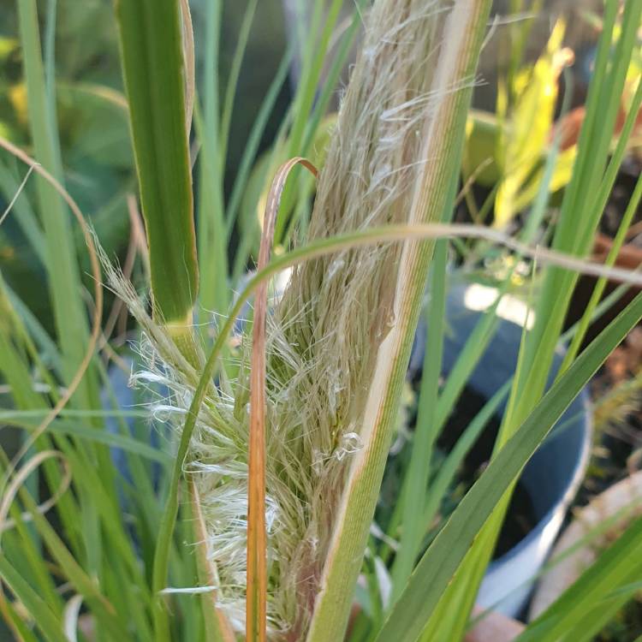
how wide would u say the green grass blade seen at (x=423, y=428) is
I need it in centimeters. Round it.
~1 cm.
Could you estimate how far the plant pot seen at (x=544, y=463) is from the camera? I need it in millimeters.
~700 mm.
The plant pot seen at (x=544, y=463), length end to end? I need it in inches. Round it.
~10 in.
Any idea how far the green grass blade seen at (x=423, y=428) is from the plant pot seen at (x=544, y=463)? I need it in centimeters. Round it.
~31 cm.
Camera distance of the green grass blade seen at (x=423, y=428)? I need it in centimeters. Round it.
~43 cm.
